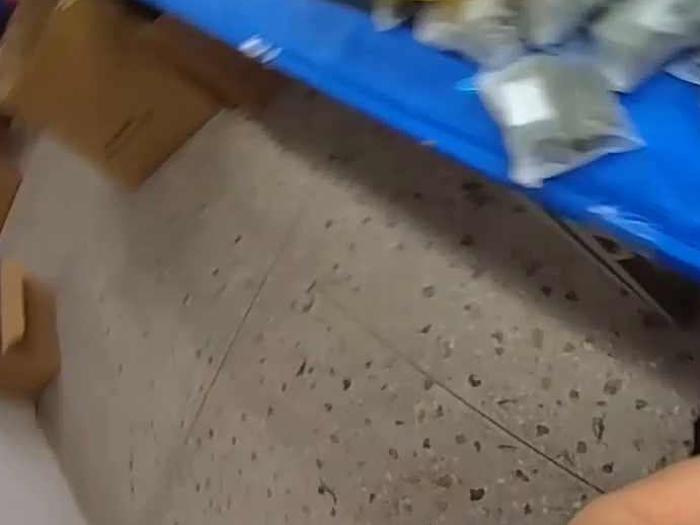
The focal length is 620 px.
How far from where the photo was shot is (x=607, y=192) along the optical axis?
0.444 meters

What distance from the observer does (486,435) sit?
49.40 inches

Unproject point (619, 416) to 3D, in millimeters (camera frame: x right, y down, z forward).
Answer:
(492, 309, 1088)

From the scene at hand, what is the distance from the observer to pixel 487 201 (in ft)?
4.595

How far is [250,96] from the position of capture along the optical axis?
73.96 inches

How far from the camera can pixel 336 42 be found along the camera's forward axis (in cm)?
71.0

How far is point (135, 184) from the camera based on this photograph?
246.9 cm

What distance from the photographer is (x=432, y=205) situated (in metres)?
1.503

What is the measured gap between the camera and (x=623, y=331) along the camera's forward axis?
43.95 inches

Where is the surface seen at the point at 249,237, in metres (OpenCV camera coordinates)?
(-0.313, -0.068, 1.899)

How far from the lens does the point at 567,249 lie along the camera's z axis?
126.1 cm
